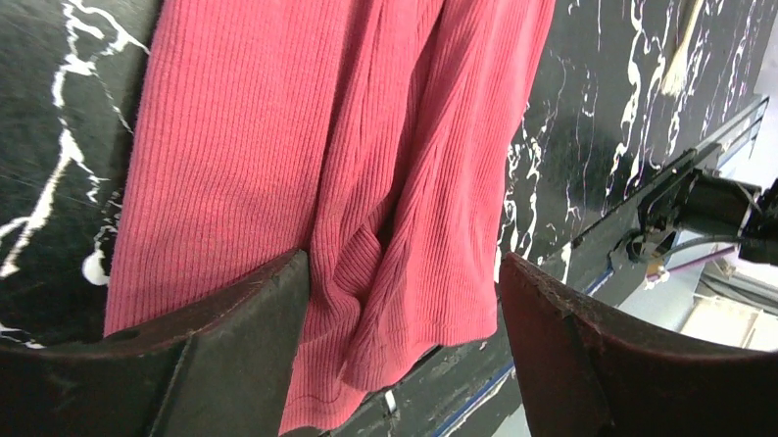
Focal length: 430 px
The ribbed cloth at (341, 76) lies ahead of the gripper tips, along the gripper axis, by 3.6 cm.
To line up with the ribbed cloth, the gripper must shift left.
